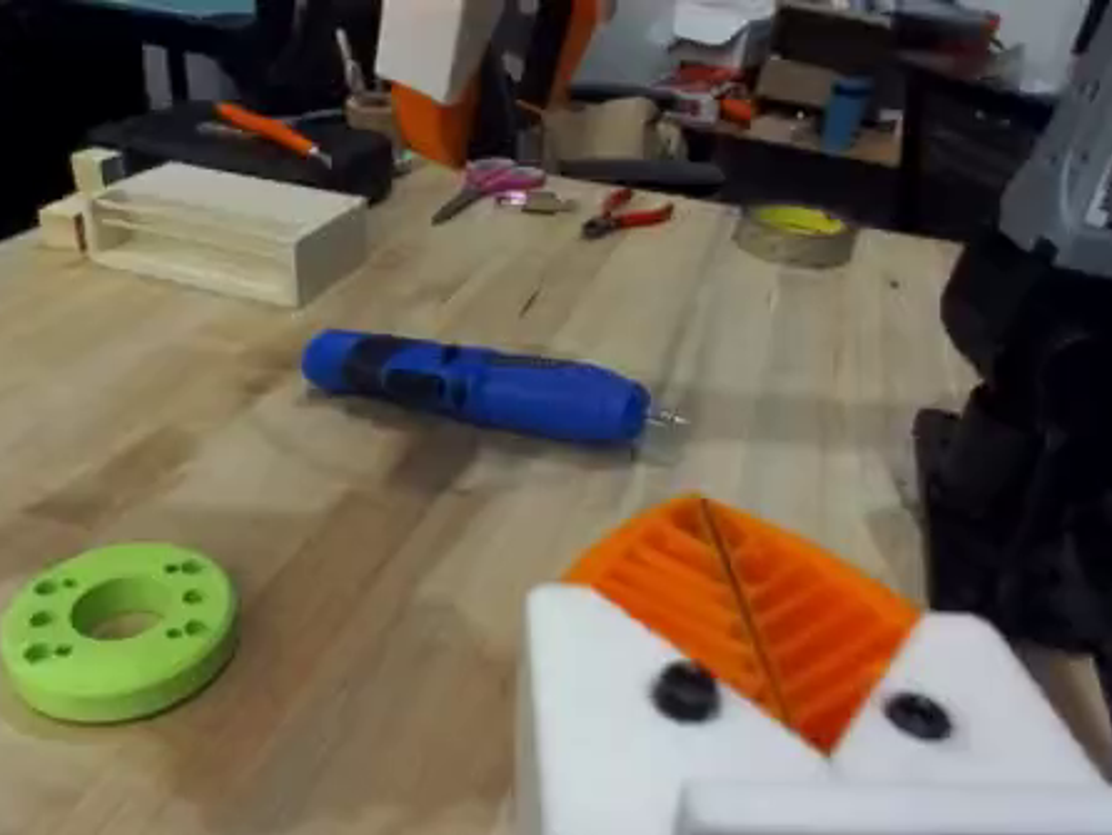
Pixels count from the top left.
Input: Is the width of the green disc above 69 mm?
Output: Yep
Input: Need to know how long the pale wooden block at x=250, y=238 is before moving on. Give it in mm. Roughly is fine.
Output: 208 mm, roughly.
Input: Say the depth of the pale wooden block at x=250, y=238. Give it in mm. Roughly is fine.
Output: Depth: 657 mm.
Input: What distance is the green disc from the camera at? Give it in mm. Roughly is fine.
Output: It's 376 mm away.
